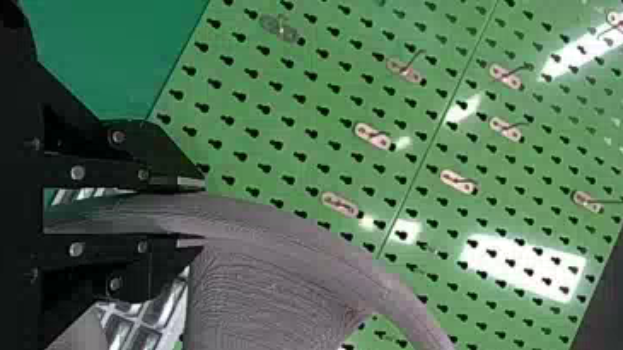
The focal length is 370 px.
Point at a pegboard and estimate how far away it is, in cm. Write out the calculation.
Pixel: (541, 132)
Edges: (193, 37), (619, 230)
Span in pixels = sqrt((619 - 193)**2 + (230 - 37)**2) = 468 px
True span ~ 85.8 cm
Distance from the camera = focal length * true span / span in pixels = 370 * 85.8 / 468 = 67.8 cm
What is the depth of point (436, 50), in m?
0.67
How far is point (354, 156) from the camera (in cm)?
63.8
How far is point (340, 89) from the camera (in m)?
0.63
